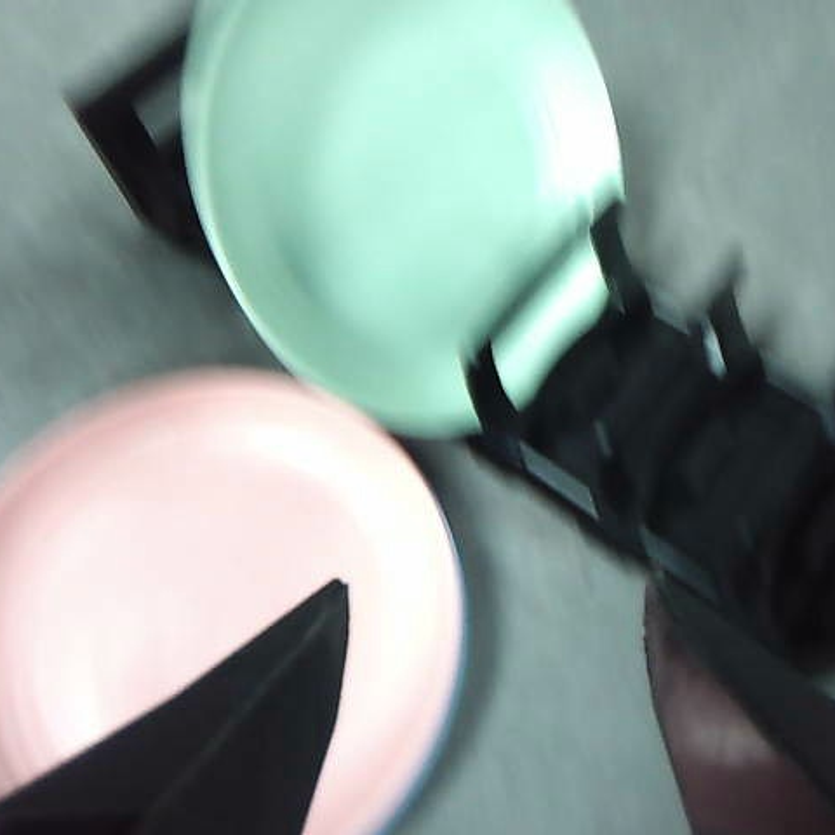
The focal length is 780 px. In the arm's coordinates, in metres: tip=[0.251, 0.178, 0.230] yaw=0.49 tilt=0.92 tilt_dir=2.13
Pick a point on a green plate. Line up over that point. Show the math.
Green plate: at (406, 160)
Going straight down, the gripper lands at: (535, 775)
Offset right in the image ≈ -0.048 m
Offset up in the image ≈ 0.229 m
Image right, in the arm's axes = (cos(yaw), sin(yaw)) = (cos(0.49), sin(0.49)) = (0.882, 0.471)
Image up, in the arm's axes = (-sin(yaw), cos(yaw)) = (-0.471, 0.882)
Move = offset right × image right + offset up × image up = -0.048 × (0.882, 0.471) + 0.229 × (-0.471, 0.882) = (-0.150, 0.179) m
Target = tip + move = (0.251, 0.178) + (-0.150, 0.179) = (0.101, 0.357) m
Distance to move = √((-0.150)² + 0.179²) = 0.234 m
Lined up before moving (within 0.02 m)? 0.234 ≥ 0.02, so no
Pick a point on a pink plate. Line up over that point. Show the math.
Pink plate: at (190, 505)
Going straight down, the gripper lands at: (535, 775)
Offset right in the image ≈ -0.149 m
Offset up in the image ≈ 0.107 m
Image right, in the arm's axes = (cos(yaw), sin(yaw)) = (cos(0.49), sin(0.49)) = (0.882, 0.471)
Image up, in the arm's axes = (-sin(yaw), cos(yaw)) = (-0.471, 0.882)
Move = offset right × image right + offset up × image up = -0.149 × (0.882, 0.471) + 0.107 × (-0.471, 0.882) = (-0.182, 0.024) m
Target = tip + move = (0.251, 0.178) + (-0.182, 0.024) = (0.069, 0.202) m
Distance to move = √((-0.182)² + 0.024²) = 0.184 m
Lined up before moving (within 0.02 m)? 0.184 ≥ 0.02, so no
